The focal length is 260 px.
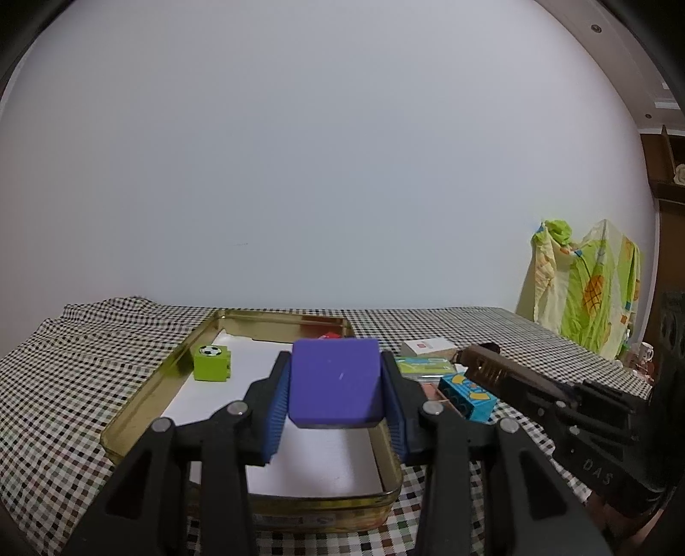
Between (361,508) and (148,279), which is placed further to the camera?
(148,279)

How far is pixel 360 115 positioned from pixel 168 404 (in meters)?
0.568

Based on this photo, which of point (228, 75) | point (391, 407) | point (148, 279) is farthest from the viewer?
point (148, 279)

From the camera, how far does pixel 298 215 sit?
1.630 feet

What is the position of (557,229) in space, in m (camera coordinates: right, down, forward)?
(0.682, -0.186, 0.574)

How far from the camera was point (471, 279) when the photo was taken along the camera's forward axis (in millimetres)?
594

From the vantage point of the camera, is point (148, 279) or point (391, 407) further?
point (148, 279)

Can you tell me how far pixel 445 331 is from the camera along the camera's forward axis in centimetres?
45.6

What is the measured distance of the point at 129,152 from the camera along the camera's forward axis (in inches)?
14.85

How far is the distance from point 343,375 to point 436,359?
0.764ft

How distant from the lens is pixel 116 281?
45.2 cm

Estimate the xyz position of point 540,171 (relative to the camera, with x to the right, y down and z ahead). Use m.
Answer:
(0.607, -0.349, 0.540)

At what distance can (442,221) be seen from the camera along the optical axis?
54.4cm

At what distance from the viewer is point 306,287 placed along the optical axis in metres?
0.540

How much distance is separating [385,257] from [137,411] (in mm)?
510

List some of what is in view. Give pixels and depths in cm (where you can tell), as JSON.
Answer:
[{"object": "purple block", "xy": [336, 381], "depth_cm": 10.1}, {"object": "checkered cloth", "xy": [64, 385]}, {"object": "gold tin tray", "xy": [140, 397], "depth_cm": 15.6}]

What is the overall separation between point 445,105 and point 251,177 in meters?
0.468

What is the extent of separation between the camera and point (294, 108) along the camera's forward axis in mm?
423
